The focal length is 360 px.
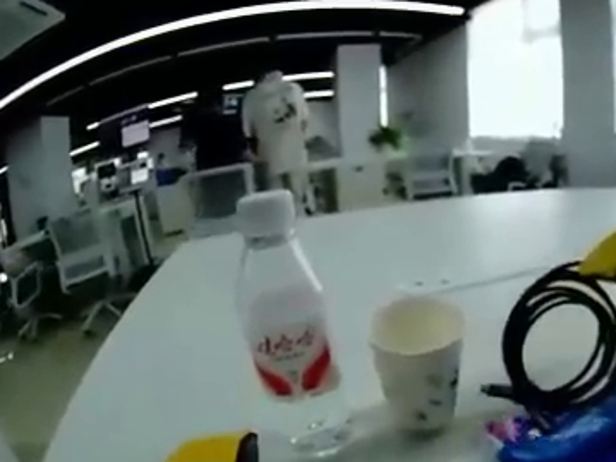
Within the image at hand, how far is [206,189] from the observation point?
2.157 metres

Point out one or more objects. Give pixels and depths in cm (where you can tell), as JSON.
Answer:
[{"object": "paper cup", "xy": [417, 358], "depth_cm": 19.3}, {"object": "water bottle", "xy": [283, 330]}, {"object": "coiled black cable", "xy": [568, 339]}]

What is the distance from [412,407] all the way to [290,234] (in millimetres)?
136

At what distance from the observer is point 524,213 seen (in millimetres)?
774

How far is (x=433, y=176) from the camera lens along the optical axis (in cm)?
318.8

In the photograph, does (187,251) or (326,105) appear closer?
(187,251)

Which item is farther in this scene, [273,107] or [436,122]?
[436,122]

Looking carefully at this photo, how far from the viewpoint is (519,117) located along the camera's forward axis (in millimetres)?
3154

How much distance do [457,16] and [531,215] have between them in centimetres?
441.2

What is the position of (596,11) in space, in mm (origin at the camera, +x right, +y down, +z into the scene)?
(2055, -1955, 1886)

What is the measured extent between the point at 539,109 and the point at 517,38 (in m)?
0.870

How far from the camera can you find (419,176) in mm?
3191

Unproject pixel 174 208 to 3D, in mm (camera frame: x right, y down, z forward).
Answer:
(-1871, -343, 4788)

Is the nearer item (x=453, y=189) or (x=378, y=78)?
(x=453, y=189)

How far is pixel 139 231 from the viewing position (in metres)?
3.402

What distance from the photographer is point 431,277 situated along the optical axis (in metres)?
0.493

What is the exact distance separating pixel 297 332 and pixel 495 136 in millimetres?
4148

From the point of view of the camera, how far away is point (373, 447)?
222 mm
